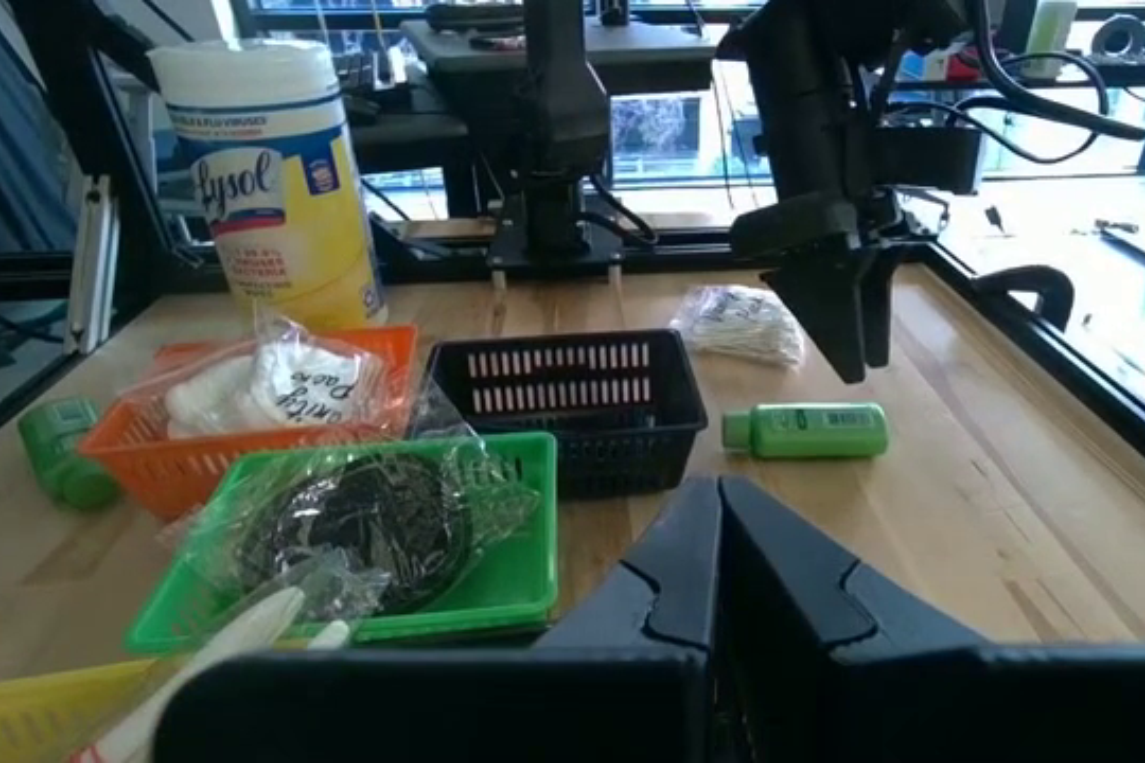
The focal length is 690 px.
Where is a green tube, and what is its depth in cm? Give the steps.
Position in the image: (806, 431)
Edges: (721, 430), (889, 430)
Span in the image = 889 - 721 = 168 px
Actual span: about 10.0 cm
Distance = focal length * actual span / span in the image = 690 * 10.0 / 168 = 41.1 cm
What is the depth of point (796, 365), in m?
0.512
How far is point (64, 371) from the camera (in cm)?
50.3
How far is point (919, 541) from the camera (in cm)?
36.0
